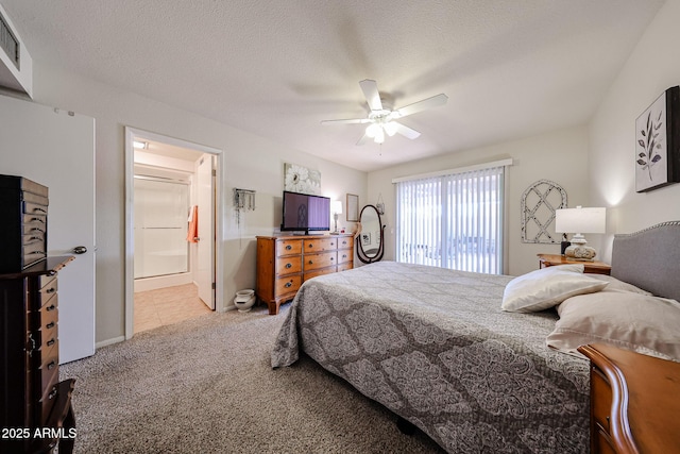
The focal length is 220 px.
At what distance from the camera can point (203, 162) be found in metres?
3.16

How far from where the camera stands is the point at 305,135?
3.13 metres

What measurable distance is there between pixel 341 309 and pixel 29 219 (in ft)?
5.02

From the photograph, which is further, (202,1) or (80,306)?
(80,306)

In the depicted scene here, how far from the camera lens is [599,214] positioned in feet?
6.81

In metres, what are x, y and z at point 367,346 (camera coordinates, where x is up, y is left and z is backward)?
(-0.75, -0.17, -1.40)

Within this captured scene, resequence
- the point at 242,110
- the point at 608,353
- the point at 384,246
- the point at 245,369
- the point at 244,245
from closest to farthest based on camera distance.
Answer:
the point at 608,353 → the point at 245,369 → the point at 242,110 → the point at 244,245 → the point at 384,246

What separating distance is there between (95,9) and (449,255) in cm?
461

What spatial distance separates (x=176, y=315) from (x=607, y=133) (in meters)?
5.17

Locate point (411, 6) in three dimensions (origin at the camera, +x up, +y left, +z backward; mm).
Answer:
(1295, -422, -1307)

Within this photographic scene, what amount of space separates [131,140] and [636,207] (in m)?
4.40

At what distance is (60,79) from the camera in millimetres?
1875

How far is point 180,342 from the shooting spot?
2.12 metres

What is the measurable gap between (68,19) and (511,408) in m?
3.23

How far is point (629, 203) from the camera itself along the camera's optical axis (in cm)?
181

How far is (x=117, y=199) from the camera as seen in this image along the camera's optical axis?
2.13 metres

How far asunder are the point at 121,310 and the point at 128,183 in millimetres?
1248

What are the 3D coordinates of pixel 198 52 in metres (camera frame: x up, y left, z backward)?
(1.31, 1.07, -1.67)

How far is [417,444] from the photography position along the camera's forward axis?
3.83 ft

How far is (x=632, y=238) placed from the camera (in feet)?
5.03

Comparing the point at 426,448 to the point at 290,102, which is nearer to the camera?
the point at 426,448

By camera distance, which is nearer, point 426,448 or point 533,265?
point 426,448

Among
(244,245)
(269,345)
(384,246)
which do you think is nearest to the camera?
(269,345)
